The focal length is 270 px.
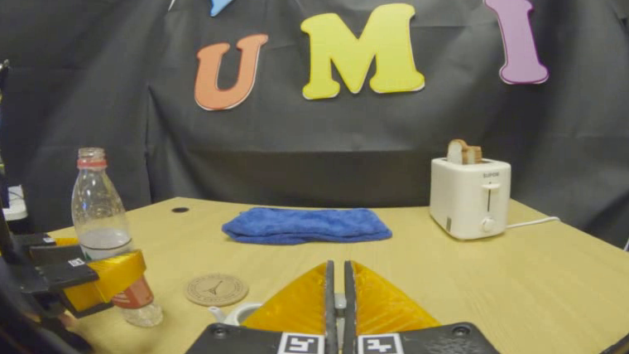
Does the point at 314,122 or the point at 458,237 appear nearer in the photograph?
the point at 458,237

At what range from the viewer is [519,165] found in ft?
1.807

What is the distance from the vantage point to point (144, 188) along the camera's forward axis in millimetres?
923

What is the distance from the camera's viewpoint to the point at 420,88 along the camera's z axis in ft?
2.030

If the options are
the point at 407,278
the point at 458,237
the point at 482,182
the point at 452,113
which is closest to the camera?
the point at 407,278

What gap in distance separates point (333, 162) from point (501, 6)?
0.699 metres

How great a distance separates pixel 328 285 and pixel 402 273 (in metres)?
0.294

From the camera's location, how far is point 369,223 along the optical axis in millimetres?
558

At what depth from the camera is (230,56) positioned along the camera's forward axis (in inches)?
33.40

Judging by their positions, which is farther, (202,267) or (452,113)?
(452,113)

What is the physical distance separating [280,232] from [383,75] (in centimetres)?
52.0

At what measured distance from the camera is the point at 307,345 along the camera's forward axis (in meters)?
0.071

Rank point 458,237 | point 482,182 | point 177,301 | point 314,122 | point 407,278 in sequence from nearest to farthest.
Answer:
point 177,301 < point 407,278 < point 482,182 < point 458,237 < point 314,122

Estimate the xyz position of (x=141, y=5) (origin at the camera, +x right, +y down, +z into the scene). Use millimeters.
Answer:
(-906, -896, 842)

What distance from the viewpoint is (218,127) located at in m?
0.858

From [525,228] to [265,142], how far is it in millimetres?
734

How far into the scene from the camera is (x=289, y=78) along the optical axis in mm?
767

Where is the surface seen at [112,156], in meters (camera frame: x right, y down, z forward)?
(-0.780, -0.056, 0.812)

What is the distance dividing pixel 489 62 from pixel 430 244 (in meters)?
0.522

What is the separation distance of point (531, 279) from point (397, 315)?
0.318 metres

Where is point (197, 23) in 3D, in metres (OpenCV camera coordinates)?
(-0.555, -0.748, 0.933)

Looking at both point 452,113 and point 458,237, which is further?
point 452,113

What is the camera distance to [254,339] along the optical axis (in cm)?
7.3
